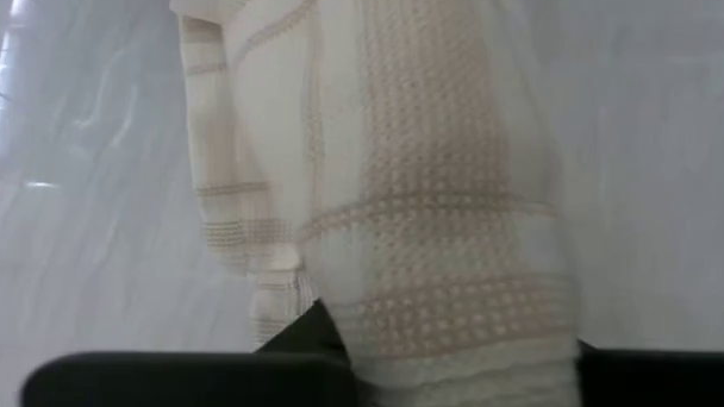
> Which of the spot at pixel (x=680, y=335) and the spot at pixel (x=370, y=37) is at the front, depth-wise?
The spot at pixel (x=370, y=37)
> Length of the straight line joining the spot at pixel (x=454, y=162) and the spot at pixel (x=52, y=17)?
Approximately 17.8 cm
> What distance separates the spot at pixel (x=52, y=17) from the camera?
Approximately 15.3 cm
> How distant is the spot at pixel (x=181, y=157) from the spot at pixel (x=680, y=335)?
Approximately 16.2 cm
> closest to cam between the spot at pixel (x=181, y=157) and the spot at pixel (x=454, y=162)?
The spot at pixel (x=454, y=162)
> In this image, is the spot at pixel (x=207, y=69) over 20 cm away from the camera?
No
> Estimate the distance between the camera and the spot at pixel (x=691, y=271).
Approximately 10.6 cm
